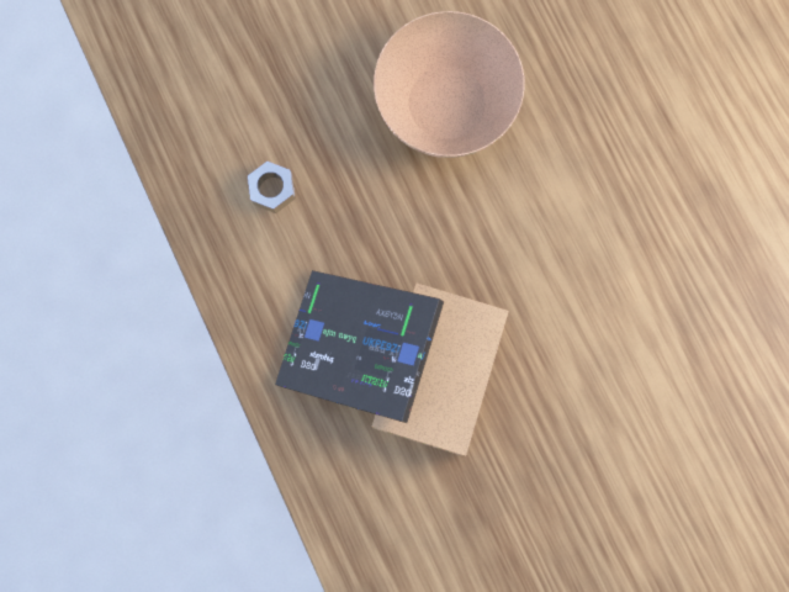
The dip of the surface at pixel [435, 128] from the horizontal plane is 1 deg.
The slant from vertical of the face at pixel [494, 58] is 34 deg.
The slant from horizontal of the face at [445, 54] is 45 deg.
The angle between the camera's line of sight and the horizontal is 81 deg.
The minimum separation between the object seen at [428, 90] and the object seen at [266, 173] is 9.7 cm.
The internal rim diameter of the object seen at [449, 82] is 13.0 cm.
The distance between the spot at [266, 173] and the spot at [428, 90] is 16.8 cm.
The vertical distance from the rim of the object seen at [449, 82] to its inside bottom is 5.2 cm.
